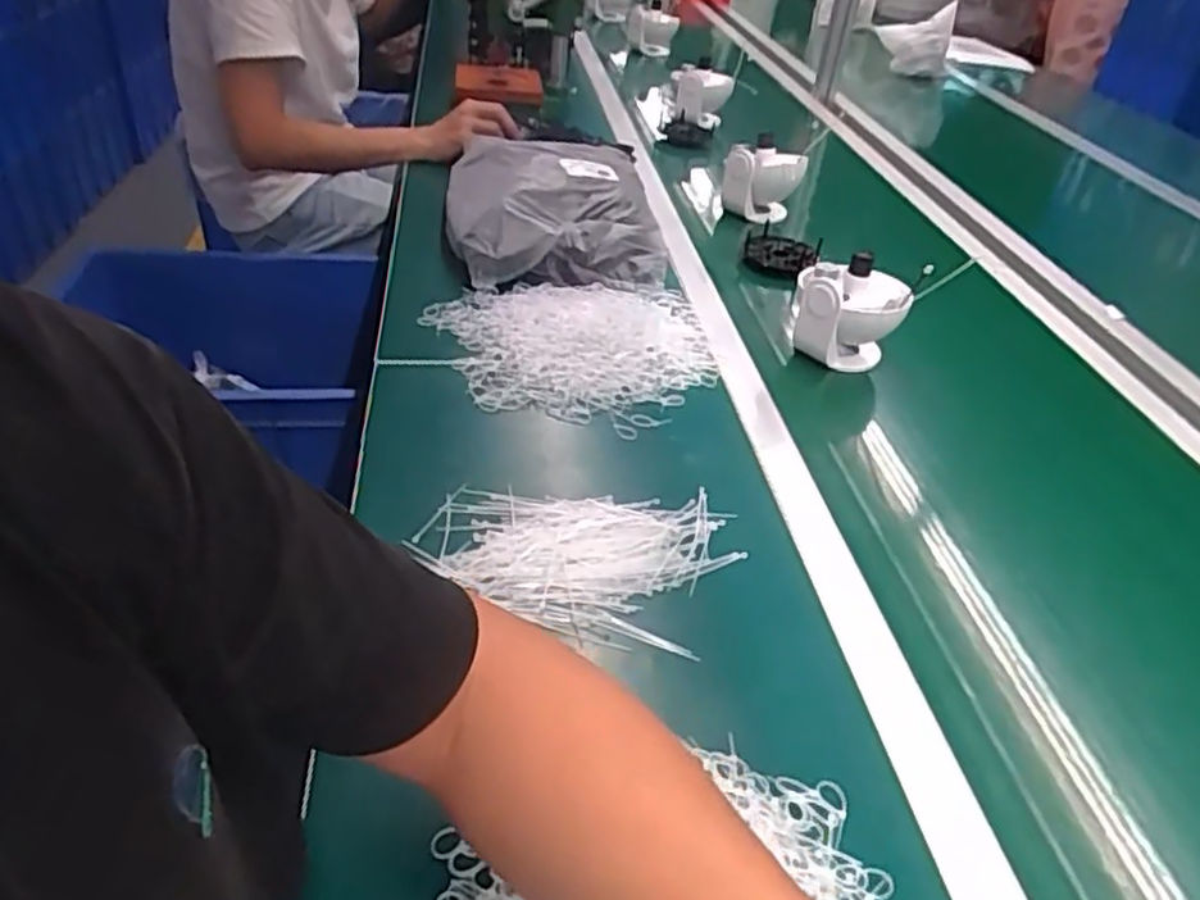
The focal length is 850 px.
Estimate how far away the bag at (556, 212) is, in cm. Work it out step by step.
Endpoints: (445, 226), (659, 227)
Actual span ≈ 27.0 cm
Apparent span = √((659 - 445)² + (227 - 226)²) = 214 px
Distance from the camera = focal length · actual span / apparent span = 850 · 27.0 / 214 = 107.2 cm
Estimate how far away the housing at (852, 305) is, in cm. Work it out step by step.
Endpoints: (793, 306), (912, 306)
Actual span ≈ 12.9 cm
Apparent span = 912 - 793 = 119 px
Distance from the camera = focal length · actual span / apparent span = 850 · 12.9 / 119 = 92.1 cm
